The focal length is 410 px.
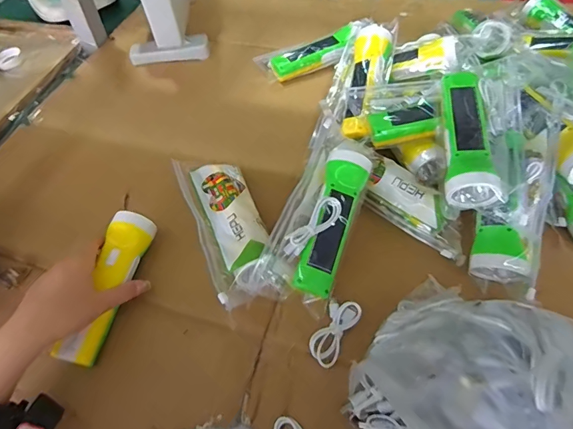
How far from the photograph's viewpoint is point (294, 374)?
16.59 inches

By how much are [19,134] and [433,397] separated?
685 millimetres

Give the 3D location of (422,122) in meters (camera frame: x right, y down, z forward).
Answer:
(0.170, -0.117, 0.514)

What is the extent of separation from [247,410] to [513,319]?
24.9 cm

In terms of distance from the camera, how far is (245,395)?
0.410 m

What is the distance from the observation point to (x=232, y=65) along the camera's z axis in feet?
2.414

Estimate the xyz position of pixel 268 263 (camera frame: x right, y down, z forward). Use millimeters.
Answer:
(-19, 51, 435)

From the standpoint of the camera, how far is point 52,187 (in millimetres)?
578

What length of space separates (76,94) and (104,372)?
0.486m

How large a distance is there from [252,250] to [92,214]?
256 millimetres

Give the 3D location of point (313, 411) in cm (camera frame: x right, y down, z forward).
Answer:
(2.5, 18.6, 40.0)

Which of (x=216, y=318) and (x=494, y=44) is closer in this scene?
(x=216, y=318)

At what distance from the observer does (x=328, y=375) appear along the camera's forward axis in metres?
0.419

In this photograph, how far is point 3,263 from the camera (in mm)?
502

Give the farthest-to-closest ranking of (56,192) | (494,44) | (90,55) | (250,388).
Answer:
(90,55), (494,44), (56,192), (250,388)

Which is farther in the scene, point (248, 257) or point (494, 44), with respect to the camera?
point (494, 44)

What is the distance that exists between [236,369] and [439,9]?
2.348 ft

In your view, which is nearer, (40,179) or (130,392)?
(130,392)

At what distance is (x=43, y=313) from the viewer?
37.6 centimetres

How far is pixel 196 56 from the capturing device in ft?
2.413

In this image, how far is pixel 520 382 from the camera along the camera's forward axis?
30.6cm

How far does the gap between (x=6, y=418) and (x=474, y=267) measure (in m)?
0.458

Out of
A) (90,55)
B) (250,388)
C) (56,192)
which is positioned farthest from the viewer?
(90,55)
